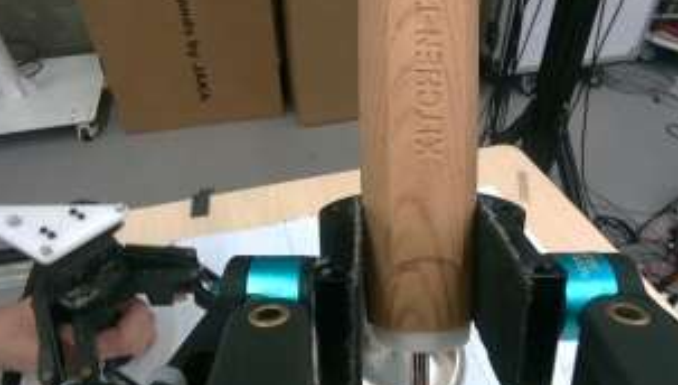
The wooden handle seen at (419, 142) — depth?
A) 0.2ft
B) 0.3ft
B
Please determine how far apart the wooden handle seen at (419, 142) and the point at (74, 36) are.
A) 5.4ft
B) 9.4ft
B
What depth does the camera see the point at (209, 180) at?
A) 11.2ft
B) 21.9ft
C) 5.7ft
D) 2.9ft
C
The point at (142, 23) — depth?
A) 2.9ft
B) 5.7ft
B
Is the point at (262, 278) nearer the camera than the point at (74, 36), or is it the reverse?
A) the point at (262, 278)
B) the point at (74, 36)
A
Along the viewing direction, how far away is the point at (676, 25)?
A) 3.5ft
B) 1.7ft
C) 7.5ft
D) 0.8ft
C
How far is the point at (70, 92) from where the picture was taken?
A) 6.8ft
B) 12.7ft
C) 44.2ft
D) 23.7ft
A
